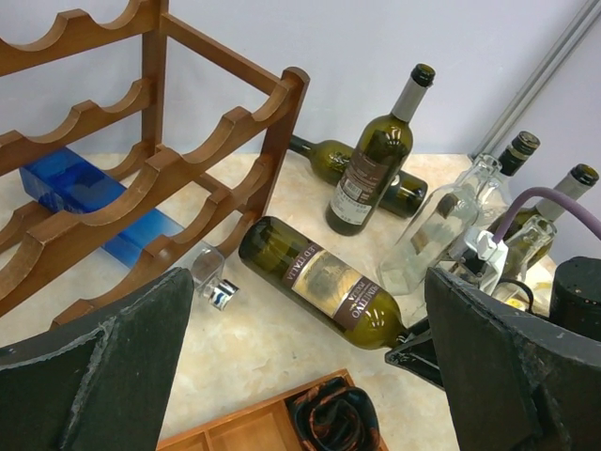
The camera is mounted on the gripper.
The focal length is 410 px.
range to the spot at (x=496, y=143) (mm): 992
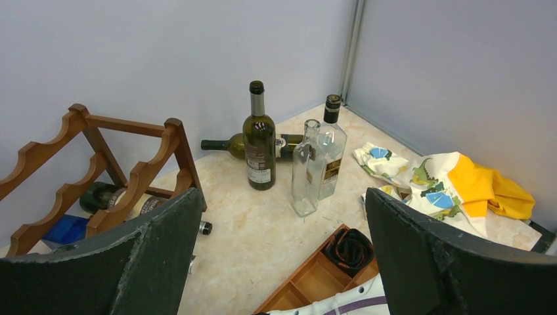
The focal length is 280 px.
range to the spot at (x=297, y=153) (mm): 589
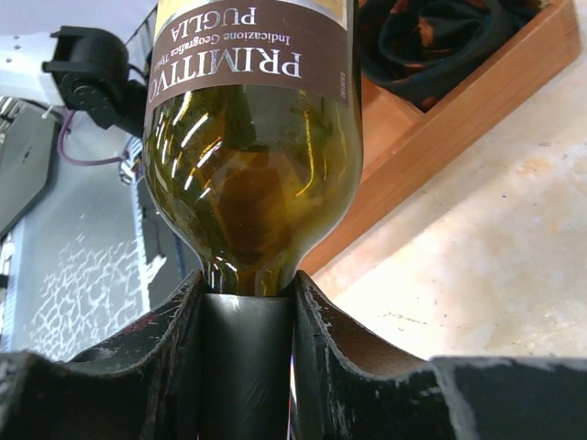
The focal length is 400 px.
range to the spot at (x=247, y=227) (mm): 109
